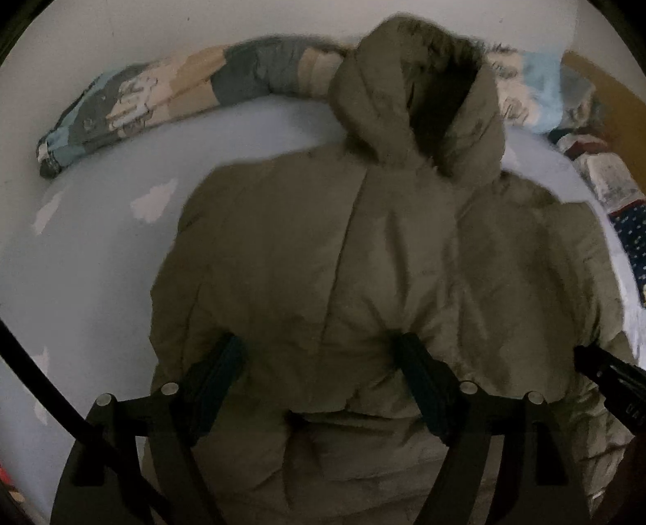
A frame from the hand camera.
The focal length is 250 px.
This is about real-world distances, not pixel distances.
Going straight from pixel (173, 141) to pixel (229, 296) covers 0.407 m.
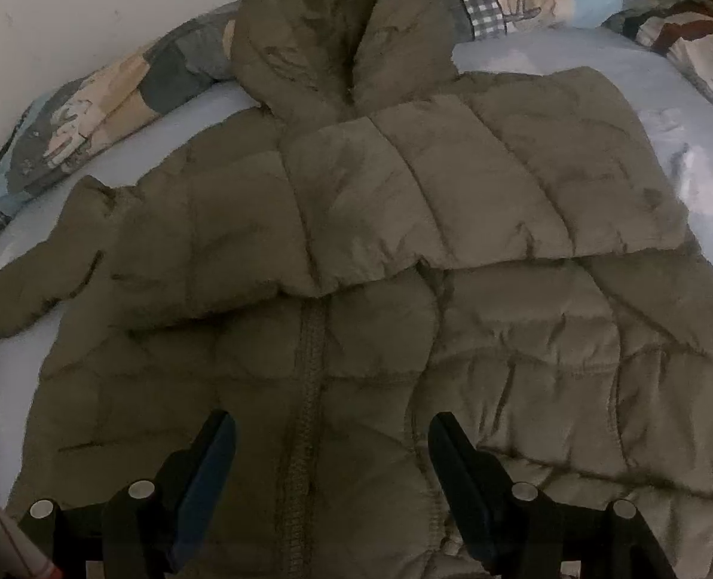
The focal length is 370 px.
Going straight from pixel (159, 225) to the olive quilted hooded jacket located at (397, 297) covers 0.177 m.
